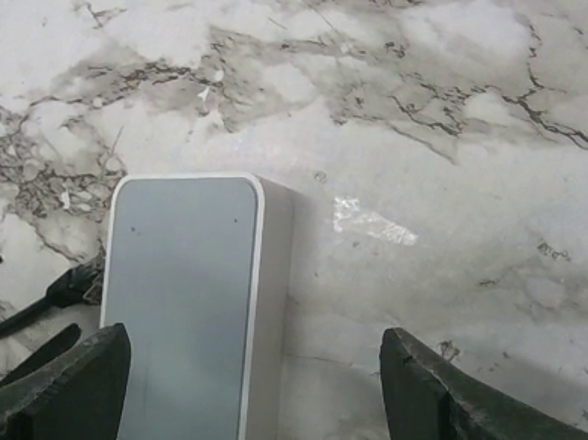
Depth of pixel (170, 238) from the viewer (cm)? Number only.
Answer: 21.4
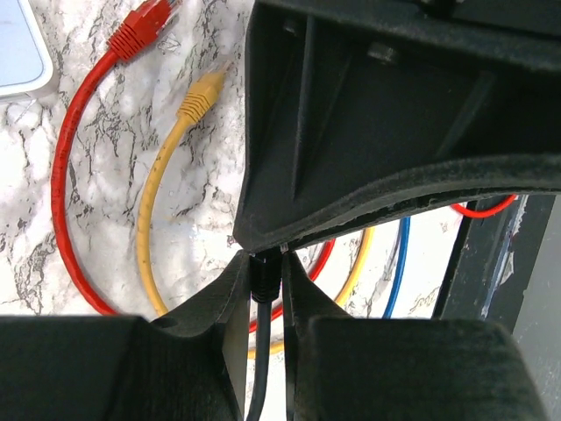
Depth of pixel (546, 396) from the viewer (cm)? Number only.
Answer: 44.2
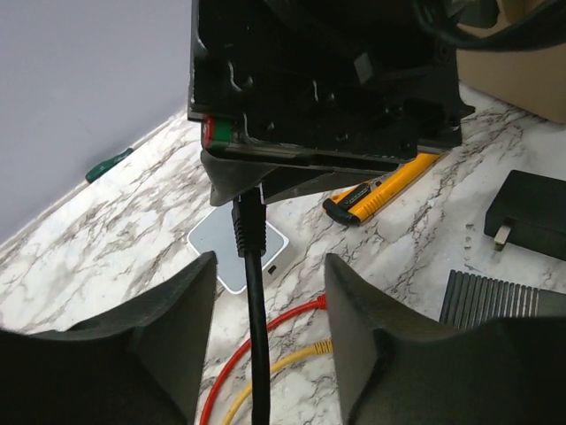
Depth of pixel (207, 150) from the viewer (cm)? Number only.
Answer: 8.7
